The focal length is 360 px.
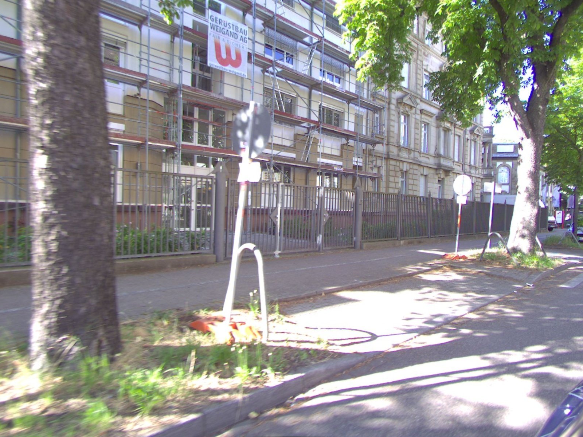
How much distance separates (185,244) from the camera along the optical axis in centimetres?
797

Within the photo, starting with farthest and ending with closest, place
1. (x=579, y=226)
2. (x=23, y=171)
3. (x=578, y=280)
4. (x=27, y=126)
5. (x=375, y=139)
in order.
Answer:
(x=375, y=139), (x=579, y=226), (x=23, y=171), (x=27, y=126), (x=578, y=280)

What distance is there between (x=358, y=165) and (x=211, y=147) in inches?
326

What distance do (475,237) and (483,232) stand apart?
142cm

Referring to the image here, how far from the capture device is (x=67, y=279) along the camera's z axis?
20.3 ft

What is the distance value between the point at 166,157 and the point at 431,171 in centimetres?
2109

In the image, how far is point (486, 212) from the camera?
20.3 m

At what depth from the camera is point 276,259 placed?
361 inches

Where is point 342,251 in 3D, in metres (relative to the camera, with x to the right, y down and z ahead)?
(1.57, 0.99, 11.19)

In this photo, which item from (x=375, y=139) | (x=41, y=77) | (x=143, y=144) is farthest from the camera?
(x=375, y=139)

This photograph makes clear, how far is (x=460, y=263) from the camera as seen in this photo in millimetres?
10010

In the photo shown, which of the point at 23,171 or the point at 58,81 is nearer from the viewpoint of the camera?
the point at 58,81

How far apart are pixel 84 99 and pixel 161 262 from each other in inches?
202

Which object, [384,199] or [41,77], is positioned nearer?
[41,77]

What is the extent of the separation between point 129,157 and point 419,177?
20.6 m

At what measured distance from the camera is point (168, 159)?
15.4 metres

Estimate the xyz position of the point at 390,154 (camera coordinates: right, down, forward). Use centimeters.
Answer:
(645, -402, 2351)

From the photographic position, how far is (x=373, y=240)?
12836 millimetres

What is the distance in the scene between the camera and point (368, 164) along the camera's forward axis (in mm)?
22330

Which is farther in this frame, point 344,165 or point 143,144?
point 344,165

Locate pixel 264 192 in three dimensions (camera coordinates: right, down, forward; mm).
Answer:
(-1139, -1080, 15509)

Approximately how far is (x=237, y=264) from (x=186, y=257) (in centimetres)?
113

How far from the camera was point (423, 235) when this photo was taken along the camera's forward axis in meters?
15.3
